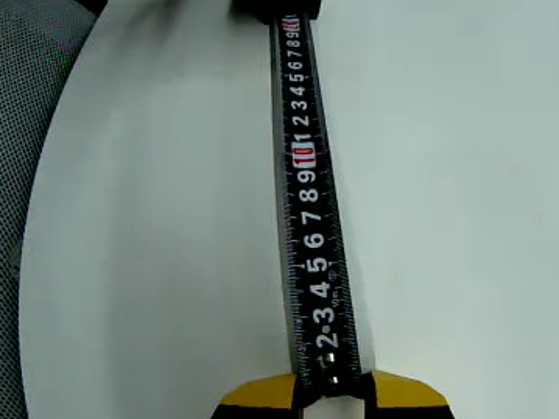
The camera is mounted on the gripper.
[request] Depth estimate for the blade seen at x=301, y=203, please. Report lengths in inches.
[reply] 5 inches
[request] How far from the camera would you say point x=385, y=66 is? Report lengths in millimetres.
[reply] 163 millimetres
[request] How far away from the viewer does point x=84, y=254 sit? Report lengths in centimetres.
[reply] 16 centimetres
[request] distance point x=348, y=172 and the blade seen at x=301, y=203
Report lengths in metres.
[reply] 0.03 metres
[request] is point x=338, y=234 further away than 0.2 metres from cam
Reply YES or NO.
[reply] NO
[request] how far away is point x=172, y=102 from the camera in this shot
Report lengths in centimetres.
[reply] 18 centimetres
